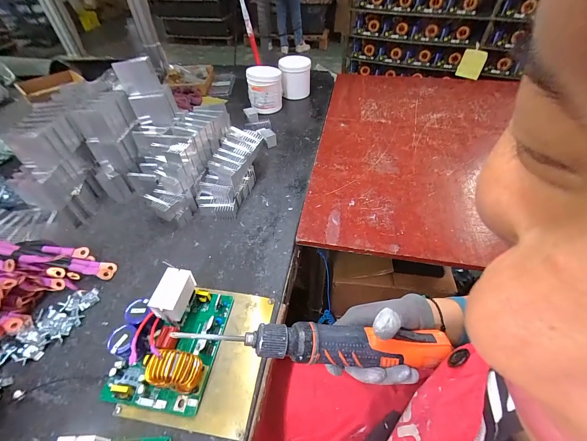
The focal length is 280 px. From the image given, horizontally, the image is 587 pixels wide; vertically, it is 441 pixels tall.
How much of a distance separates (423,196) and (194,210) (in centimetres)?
45.2

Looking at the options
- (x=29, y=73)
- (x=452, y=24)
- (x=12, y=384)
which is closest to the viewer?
(x=12, y=384)

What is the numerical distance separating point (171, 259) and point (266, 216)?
0.593 ft

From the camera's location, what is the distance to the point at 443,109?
0.81 m

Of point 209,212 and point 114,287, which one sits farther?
point 209,212

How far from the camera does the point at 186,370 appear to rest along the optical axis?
0.31 meters

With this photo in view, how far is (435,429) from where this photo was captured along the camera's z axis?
0.24m

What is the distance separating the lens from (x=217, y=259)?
0.47m

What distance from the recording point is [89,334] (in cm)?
38.7

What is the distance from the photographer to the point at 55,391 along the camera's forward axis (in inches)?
13.31

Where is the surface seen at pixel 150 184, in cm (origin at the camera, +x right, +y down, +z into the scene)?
(-27.9, -7.0, 54.0)

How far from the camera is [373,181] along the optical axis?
58.4cm

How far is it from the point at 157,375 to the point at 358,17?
1.74 metres

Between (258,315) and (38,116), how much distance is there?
0.52 meters

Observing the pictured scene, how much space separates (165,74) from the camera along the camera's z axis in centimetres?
102.8

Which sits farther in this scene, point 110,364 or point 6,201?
point 6,201

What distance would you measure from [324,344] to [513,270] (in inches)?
9.62

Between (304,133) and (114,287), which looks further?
(304,133)

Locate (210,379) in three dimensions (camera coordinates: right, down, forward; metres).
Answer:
(-0.102, 0.196, 0.342)

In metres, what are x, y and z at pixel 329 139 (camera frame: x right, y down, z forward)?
(0.090, -0.203, 0.697)

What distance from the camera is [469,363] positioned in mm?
256

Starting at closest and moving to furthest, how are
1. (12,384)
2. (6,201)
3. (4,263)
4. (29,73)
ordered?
(12,384) → (4,263) → (6,201) → (29,73)

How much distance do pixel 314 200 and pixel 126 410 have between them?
41.4cm
